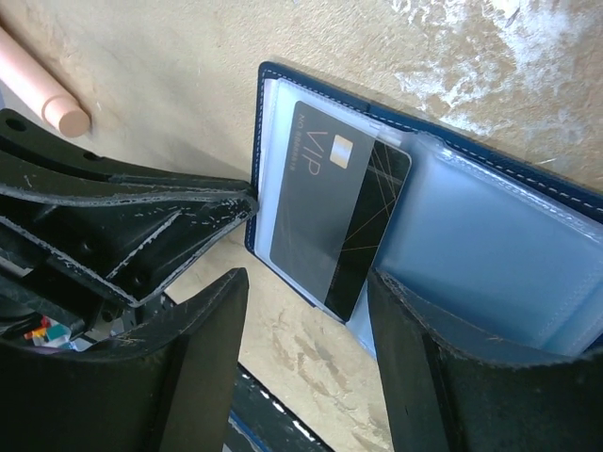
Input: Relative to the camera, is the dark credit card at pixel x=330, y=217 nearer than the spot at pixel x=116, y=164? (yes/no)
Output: yes
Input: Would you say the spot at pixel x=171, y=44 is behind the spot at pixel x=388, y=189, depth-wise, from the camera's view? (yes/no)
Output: yes
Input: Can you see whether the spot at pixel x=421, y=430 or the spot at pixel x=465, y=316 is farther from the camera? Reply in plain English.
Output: The spot at pixel x=465, y=316 is more distant.
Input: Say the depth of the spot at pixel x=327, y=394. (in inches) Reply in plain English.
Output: The camera is 8.5 inches from the spot at pixel x=327, y=394.
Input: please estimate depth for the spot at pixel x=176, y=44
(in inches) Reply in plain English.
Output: About 7.8 inches from the camera.
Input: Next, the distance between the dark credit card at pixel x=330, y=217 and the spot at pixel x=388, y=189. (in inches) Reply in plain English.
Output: Around 1.2 inches.
